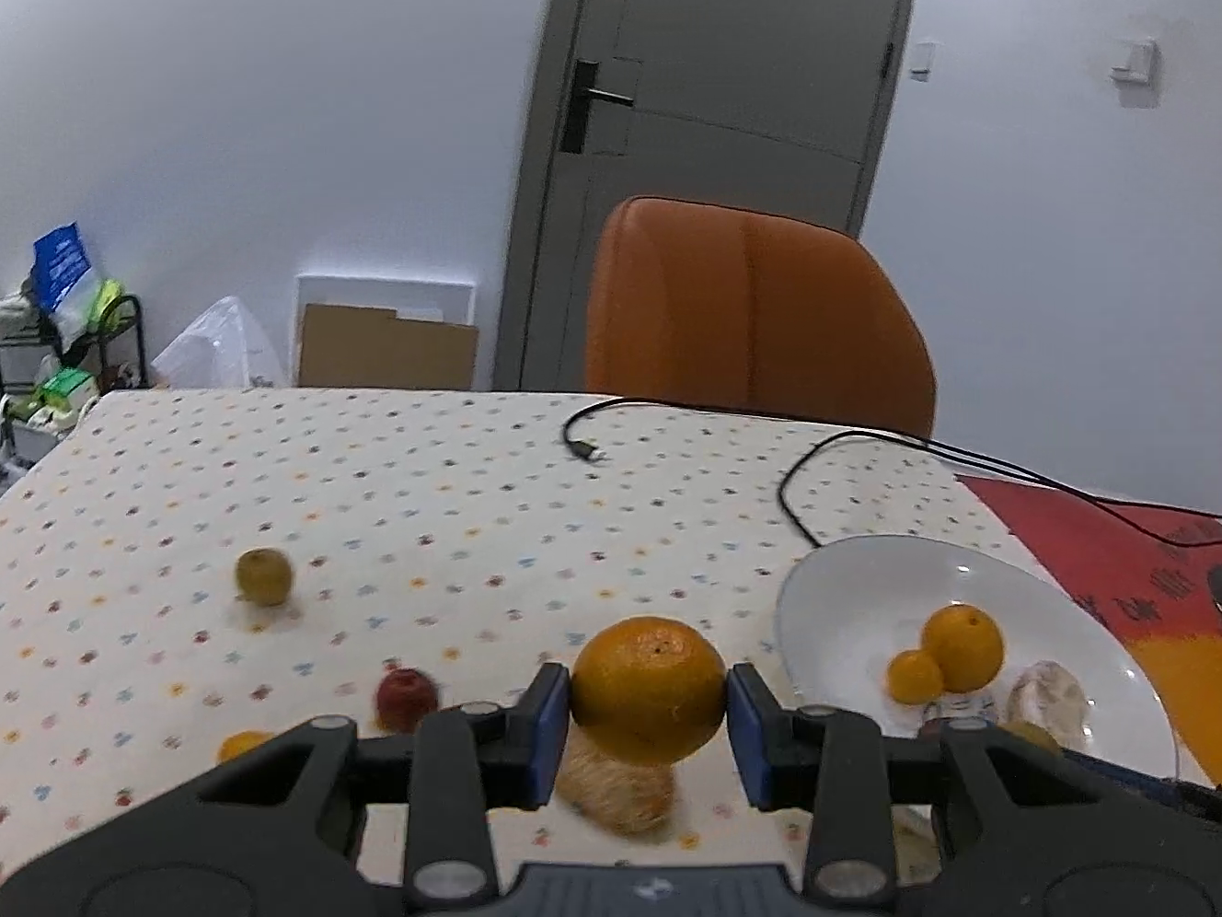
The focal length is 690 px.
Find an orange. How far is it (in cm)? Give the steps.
Pixel: (646, 681)
Edges: (647, 616), (647, 764)
Apparent span = 764 − 616 = 148 px
Physical span ≈ 3.2 cm
Distance = focal length × physical span / apparent span = 690 × 3.2 / 148 = 14.9 cm
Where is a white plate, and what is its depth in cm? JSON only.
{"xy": [855, 602], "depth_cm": 32.7}
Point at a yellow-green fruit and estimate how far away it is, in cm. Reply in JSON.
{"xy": [262, 573], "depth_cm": 26.4}
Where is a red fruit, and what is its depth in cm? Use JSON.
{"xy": [406, 698], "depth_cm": 22.9}
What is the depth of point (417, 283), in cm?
153.2
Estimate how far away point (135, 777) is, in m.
0.181
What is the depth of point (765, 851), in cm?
21.8
